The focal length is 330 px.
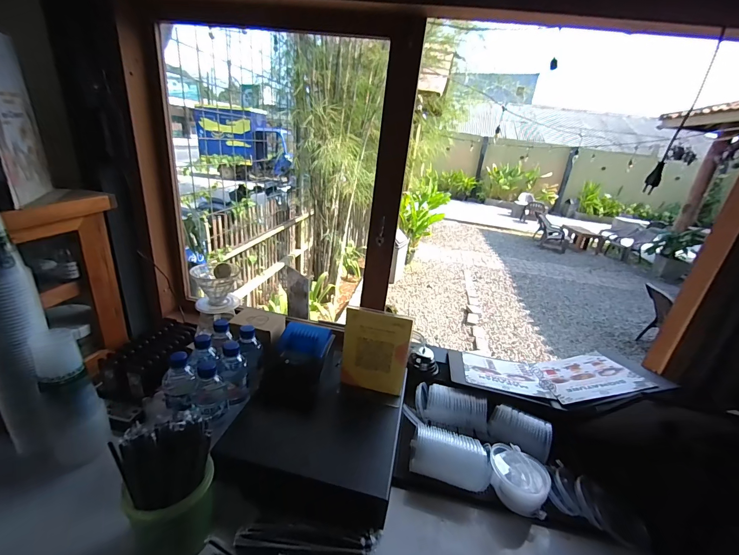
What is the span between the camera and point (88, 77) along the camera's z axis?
71.8 centimetres

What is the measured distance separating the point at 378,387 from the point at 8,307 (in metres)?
0.688

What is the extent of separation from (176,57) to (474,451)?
2.043 meters

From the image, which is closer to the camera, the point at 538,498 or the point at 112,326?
the point at 538,498

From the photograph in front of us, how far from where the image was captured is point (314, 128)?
93.62 inches

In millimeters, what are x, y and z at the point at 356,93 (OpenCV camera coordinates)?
(-102, -1471, 2606)

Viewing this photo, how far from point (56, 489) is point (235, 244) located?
1936mm

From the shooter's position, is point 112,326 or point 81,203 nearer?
point 81,203

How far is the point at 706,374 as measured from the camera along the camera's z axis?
741 mm

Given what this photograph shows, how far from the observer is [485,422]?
76.7 centimetres

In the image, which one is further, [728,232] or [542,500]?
[728,232]

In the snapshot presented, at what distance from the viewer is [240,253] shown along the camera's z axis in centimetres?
251.6

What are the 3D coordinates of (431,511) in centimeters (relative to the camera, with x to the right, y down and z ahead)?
(12.5, 47.1, 65.6)

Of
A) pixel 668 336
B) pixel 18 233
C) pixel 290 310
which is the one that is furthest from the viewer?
pixel 290 310

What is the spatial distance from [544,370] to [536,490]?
0.440 meters

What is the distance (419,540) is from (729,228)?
2.872ft

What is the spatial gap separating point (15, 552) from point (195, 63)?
2011mm

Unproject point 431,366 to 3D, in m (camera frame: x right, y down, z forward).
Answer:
(0.174, 0.248, 0.912)

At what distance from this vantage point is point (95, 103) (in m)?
0.740

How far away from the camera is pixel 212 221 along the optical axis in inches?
84.03

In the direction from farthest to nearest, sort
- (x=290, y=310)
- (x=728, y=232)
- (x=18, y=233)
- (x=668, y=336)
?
(x=290, y=310)
(x=668, y=336)
(x=728, y=232)
(x=18, y=233)

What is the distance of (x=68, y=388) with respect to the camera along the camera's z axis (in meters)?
0.582

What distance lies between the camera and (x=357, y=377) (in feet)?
2.512
